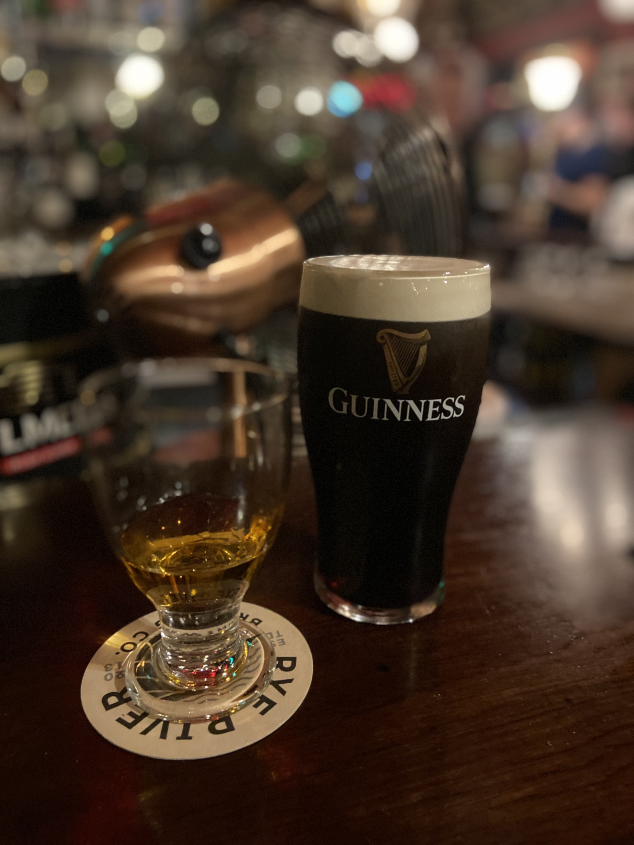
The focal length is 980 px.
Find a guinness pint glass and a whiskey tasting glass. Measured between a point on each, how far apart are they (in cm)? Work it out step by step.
Guinness pint glass: at (387, 420), depth: about 40.4 cm
Whiskey tasting glass: at (192, 518), depth: about 44.1 cm
Gap across the image: about 9.6 cm
Depth gap = 44.1 - 40.4 = 3.7 cm
Straight-line distance = sqrt(gap across the image^2 + depth gap^2) = sqrt(9.6^2 + 3.7^2) = 10.3 cm
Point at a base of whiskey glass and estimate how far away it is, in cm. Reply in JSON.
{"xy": [199, 699], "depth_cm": 39.0}
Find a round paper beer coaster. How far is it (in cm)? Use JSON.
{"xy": [196, 735], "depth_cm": 37.4}
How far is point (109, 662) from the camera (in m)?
0.416
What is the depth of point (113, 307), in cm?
54.1
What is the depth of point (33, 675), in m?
0.410
